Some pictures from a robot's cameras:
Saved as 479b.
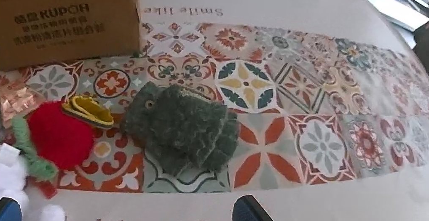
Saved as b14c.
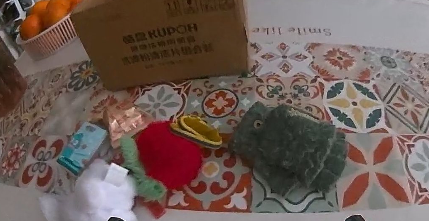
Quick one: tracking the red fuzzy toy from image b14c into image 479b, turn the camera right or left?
left
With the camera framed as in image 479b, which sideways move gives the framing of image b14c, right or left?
left
